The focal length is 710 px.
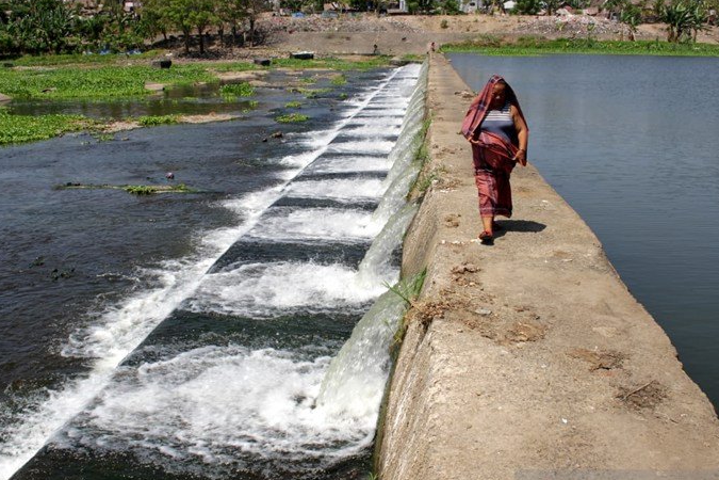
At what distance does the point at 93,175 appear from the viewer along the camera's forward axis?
1526cm

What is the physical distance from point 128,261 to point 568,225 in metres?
5.75

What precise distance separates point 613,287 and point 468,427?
8.36 ft

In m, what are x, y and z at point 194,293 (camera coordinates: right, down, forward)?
(-1.85, 0.60, 8.01)

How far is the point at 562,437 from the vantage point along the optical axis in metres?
3.63

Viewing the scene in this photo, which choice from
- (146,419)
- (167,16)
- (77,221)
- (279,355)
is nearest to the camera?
(146,419)

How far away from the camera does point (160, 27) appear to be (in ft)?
196

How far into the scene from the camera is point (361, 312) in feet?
25.2

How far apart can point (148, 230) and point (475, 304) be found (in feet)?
23.0

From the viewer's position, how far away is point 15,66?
165ft

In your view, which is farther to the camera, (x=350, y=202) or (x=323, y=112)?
(x=323, y=112)

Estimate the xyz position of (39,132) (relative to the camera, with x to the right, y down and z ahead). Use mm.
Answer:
(-9292, -3118, 20880)

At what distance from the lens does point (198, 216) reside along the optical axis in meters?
11.7

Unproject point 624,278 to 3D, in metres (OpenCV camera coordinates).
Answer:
(3.27, 0.48, 8.59)

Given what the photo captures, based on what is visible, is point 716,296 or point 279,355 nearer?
point 279,355

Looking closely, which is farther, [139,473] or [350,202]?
[350,202]

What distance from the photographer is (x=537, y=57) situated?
62.4 meters

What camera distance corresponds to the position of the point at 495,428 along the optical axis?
374 cm

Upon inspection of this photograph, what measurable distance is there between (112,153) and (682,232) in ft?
44.3

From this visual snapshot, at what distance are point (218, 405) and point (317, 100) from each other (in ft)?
79.9

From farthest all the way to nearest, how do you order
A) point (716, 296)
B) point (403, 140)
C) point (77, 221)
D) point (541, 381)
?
point (403, 140) → point (77, 221) → point (716, 296) → point (541, 381)

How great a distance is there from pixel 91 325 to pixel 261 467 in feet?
11.4

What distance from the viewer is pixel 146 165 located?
1617cm
